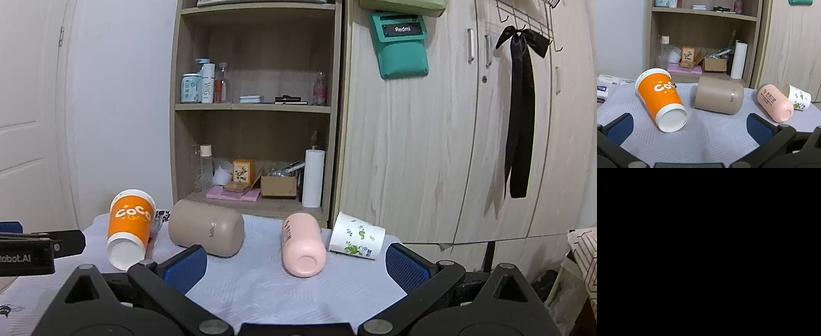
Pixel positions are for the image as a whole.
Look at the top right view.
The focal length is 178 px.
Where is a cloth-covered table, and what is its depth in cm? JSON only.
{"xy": [709, 145], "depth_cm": 29.0}
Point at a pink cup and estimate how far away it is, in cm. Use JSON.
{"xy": [774, 102], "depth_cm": 36.8}
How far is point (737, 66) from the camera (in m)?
0.839
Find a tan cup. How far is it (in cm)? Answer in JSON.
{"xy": [717, 95], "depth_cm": 36.7}
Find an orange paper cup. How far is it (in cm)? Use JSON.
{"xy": [659, 100], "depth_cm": 31.7}
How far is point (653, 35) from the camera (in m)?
0.783
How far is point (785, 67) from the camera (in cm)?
70.3
